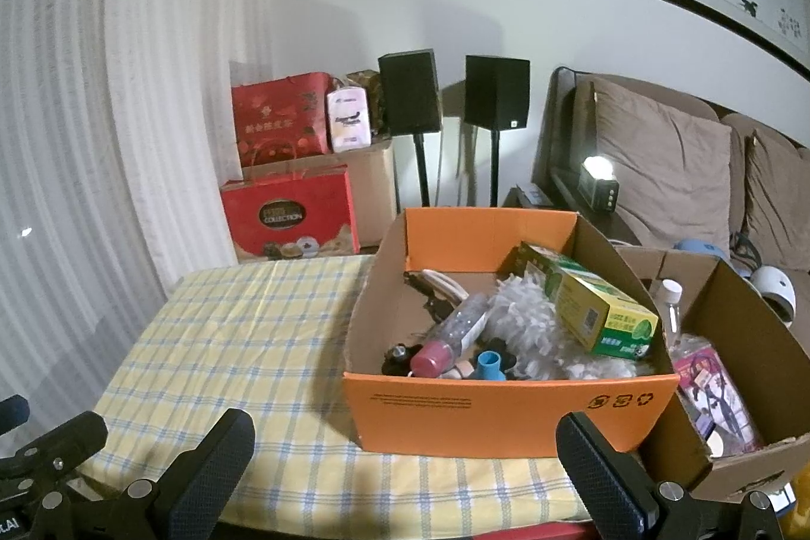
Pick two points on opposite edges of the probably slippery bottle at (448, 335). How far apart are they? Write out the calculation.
Physical size: about 3.4 cm
Endpoints: (437, 326), (466, 350)
Size in pixels = sqrt((466 - 437)^2 + (350 - 326)^2) = 38 px
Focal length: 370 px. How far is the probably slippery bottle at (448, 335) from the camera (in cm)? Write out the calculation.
Depth = focal length * physical size / size in pixels = 370 * 3.4 / 38 = 33.1 cm
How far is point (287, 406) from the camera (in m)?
0.33
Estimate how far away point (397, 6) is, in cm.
87.7
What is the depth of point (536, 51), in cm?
92.8
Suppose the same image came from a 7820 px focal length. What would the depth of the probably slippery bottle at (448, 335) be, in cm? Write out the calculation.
Depth = focal length * physical size / size in pixels = 7820 * 3.4 / 38 = 699.7 cm
